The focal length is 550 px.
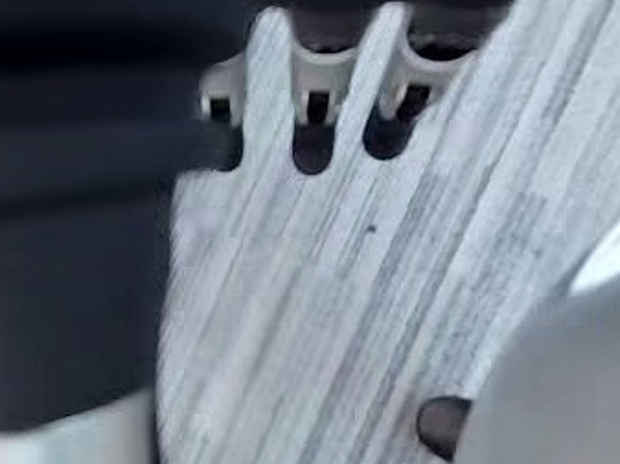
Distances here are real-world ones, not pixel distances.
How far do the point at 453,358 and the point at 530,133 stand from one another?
0.721ft

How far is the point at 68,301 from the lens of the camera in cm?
3.8

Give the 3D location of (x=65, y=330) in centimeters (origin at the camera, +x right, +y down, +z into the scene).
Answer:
(-1.8, 0.7, 3.8)

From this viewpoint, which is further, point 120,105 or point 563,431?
point 563,431

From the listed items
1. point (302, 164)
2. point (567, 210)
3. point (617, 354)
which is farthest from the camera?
point (567, 210)

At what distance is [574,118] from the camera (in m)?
0.55

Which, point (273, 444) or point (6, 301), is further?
point (273, 444)

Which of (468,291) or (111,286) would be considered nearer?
(111,286)

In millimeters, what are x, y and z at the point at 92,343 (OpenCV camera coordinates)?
(-16, 8, 39)

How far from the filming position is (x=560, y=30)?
1.902 ft

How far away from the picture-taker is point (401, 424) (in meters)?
0.53

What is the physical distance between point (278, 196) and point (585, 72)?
1.011 ft

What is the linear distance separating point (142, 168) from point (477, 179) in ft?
1.80

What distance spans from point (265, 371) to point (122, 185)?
0.56 m

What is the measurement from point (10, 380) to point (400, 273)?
1.769ft

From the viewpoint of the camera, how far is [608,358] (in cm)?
14.1

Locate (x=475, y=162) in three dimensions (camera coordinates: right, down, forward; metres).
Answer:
(0.155, -0.064, 0.572)

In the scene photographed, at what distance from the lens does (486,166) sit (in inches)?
22.32

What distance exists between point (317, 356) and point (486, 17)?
0.51m

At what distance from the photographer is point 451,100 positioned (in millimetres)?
597

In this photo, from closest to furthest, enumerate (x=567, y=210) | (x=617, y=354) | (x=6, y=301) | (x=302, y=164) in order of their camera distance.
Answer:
(x=6, y=301) < (x=617, y=354) < (x=302, y=164) < (x=567, y=210)

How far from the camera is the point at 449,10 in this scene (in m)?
0.08

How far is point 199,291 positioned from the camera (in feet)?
2.10
